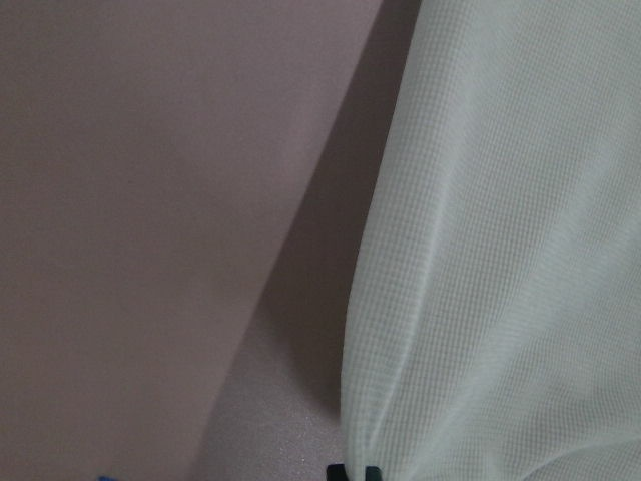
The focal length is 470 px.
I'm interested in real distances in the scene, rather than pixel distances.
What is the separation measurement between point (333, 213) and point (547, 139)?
105 millimetres

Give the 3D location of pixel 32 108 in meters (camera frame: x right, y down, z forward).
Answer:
(-0.103, -0.048, 0.165)

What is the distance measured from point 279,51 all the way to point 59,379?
0.497ft

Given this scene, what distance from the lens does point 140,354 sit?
181 mm

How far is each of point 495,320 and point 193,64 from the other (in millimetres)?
160

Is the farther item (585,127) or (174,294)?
(585,127)

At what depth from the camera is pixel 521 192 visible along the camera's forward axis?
20.7 cm

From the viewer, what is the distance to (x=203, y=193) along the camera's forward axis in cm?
18.1

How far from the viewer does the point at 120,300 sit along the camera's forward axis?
178mm

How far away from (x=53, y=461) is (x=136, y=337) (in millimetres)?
57

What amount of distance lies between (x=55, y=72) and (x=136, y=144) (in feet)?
0.120

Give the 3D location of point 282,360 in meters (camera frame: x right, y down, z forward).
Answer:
(-0.016, 0.049, 0.194)

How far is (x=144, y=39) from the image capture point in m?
0.172

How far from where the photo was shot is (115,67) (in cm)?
17.0

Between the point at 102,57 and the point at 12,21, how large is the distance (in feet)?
0.102

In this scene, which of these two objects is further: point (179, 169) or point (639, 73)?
point (639, 73)

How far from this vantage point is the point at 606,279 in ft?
0.744

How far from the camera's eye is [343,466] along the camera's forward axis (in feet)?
0.511

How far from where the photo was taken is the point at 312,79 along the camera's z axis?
18.7cm

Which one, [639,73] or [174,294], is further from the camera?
[639,73]

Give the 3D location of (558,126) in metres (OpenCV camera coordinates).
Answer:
(0.108, -0.053, 0.211)
